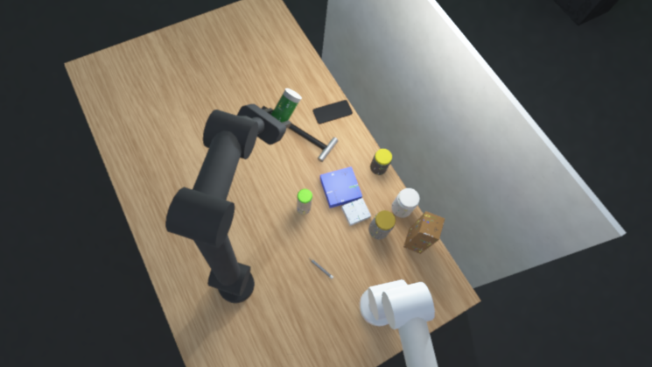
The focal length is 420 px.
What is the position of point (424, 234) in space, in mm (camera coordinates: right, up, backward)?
(312, -161, -1339)

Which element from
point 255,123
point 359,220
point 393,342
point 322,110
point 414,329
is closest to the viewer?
point 255,123

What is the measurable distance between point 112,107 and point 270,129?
0.899 m

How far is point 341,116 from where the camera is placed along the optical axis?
1704mm

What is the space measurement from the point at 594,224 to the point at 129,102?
1.711 metres

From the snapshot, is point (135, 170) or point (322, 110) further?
point (322, 110)

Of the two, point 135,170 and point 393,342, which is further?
point 135,170

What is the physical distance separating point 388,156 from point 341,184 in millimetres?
199

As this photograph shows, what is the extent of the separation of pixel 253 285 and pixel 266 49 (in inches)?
39.75

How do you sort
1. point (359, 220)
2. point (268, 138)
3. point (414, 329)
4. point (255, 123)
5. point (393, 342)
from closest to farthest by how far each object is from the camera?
point (255, 123), point (414, 329), point (268, 138), point (393, 342), point (359, 220)

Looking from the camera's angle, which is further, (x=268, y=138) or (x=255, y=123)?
(x=268, y=138)

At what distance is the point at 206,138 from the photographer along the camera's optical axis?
942 mm

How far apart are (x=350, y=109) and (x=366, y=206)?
1.409 ft

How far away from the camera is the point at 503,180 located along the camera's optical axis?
158.9 centimetres

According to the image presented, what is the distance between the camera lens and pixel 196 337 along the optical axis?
1357 millimetres

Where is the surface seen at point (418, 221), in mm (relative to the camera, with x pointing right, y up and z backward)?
(313, -127, -1420)

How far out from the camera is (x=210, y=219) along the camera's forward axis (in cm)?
76.1

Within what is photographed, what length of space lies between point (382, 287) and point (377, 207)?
0.397 meters

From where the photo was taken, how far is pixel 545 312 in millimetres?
2378

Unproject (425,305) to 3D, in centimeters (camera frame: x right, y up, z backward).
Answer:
(25.1, -30.6, -105.9)

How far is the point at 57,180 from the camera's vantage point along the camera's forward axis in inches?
95.71

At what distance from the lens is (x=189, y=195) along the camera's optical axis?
781 millimetres

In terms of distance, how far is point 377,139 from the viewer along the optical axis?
2.448m
